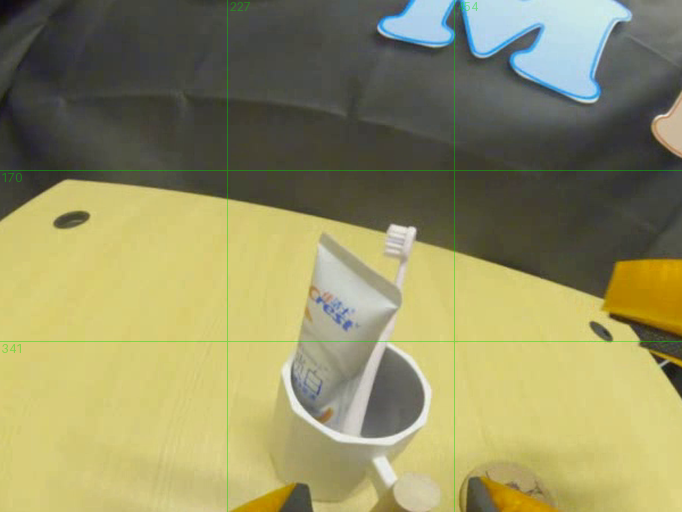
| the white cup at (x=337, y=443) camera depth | 6.1 inches |
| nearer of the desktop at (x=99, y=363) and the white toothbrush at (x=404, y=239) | The white toothbrush |
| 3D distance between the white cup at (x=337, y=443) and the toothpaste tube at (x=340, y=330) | 2.6 inches |
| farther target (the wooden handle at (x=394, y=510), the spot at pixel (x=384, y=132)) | The spot at pixel (x=384, y=132) |
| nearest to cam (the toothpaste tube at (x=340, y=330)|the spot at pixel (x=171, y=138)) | The toothpaste tube at (x=340, y=330) |
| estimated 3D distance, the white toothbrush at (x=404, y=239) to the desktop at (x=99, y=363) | 10.9 inches |
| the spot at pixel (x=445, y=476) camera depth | 9.3 inches |
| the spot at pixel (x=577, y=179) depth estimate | 22.3 inches |
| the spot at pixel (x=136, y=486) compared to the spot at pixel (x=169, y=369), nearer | The spot at pixel (x=136, y=486) |
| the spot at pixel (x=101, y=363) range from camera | 10.1 inches |
